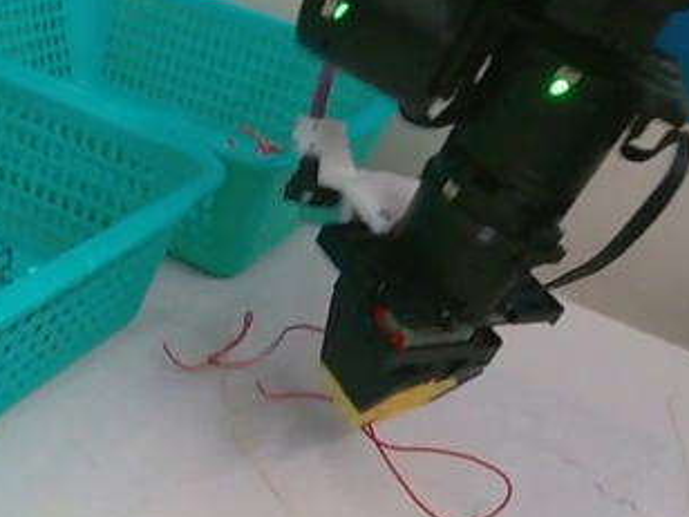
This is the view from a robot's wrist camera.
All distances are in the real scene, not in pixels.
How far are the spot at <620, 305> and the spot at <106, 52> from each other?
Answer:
Straight line: 49.3 centimetres.
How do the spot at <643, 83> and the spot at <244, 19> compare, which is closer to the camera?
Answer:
The spot at <643, 83>, I think.
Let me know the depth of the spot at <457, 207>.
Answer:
It's roughly 35.1 centimetres from the lens.
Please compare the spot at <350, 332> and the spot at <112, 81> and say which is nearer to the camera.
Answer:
The spot at <350, 332> is the nearer one.
